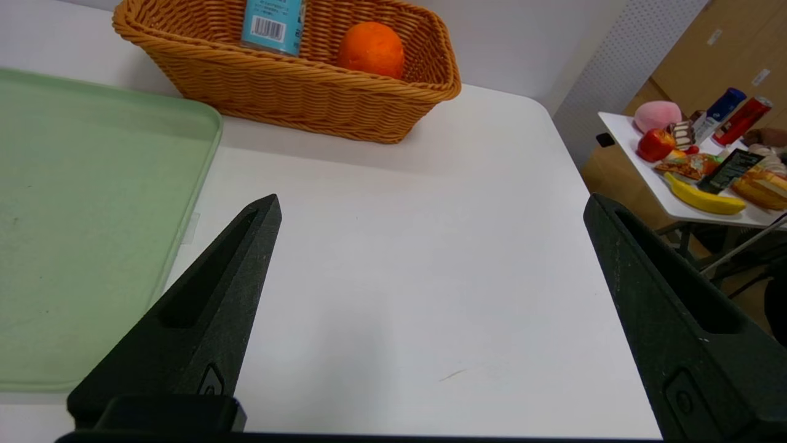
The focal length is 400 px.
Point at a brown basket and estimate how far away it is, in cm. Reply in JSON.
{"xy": [263, 87], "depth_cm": 35.9}
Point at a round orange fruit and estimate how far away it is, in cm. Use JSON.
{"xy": [370, 48], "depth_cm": 40.1}
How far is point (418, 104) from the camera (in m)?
0.37
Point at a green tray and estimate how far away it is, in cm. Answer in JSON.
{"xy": [107, 148], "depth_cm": 33.3}
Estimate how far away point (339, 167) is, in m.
0.39
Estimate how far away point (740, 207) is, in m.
0.96
